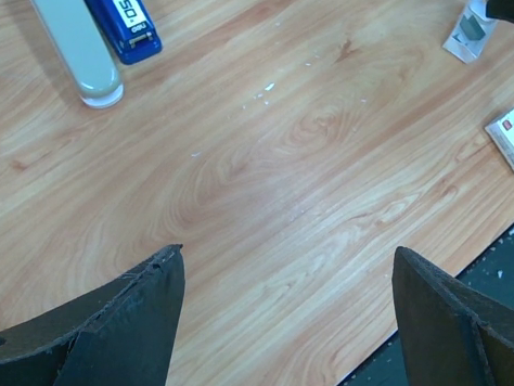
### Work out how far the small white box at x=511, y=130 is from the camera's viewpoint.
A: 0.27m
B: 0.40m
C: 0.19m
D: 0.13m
B

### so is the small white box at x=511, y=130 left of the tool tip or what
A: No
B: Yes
A

